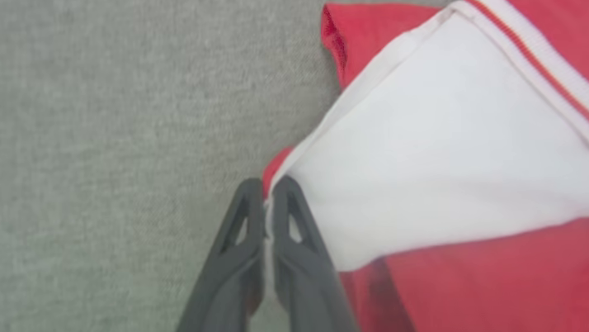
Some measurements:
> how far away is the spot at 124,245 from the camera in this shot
Roughly 13.4cm.
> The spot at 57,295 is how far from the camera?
Roughly 13.0cm.
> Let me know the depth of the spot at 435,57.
Roughly 13.3cm.
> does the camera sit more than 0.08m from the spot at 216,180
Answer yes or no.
Yes.
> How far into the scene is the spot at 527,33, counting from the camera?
Roughly 13.5cm.
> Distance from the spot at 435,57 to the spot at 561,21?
Roughly 4.9cm.
